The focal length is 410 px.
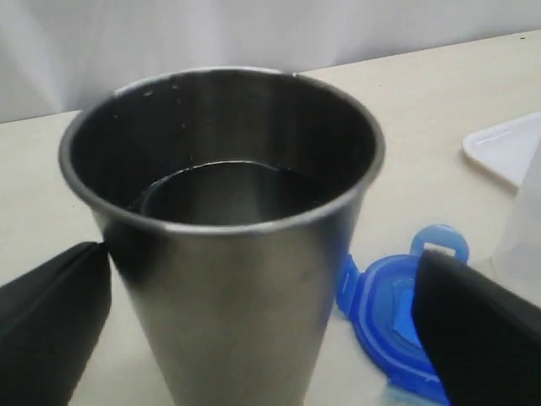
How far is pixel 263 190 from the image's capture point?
0.164 meters

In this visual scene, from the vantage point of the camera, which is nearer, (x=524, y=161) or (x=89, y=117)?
(x=89, y=117)

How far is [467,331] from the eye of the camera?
0.084 meters

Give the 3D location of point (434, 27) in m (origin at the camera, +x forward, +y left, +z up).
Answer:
(0.584, -0.230, 0.218)

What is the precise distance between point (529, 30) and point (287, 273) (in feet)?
2.460

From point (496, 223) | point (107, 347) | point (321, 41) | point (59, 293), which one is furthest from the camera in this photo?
point (321, 41)

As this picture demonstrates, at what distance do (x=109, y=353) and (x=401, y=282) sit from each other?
0.557 feet

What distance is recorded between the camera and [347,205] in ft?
0.316

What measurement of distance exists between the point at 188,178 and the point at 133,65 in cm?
32.4

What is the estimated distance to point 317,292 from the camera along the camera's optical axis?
11.6 cm

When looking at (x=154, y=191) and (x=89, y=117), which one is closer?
(x=89, y=117)

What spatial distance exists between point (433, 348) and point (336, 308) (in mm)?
148

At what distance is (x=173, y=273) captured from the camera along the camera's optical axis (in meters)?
0.094

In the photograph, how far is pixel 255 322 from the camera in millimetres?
110

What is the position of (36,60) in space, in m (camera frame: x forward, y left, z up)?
(0.399, 0.220, 0.117)

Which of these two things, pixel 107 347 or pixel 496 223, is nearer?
pixel 107 347

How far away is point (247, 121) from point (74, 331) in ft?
0.317

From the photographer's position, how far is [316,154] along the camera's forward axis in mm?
150

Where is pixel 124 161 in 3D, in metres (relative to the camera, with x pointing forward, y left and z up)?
(0.139, 0.048, 0.007)

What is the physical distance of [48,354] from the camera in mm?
76

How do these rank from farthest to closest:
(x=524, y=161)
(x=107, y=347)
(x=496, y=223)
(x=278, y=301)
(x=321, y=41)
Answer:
(x=321, y=41)
(x=524, y=161)
(x=496, y=223)
(x=107, y=347)
(x=278, y=301)

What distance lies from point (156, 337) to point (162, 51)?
1.249ft

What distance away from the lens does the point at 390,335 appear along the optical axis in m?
0.223
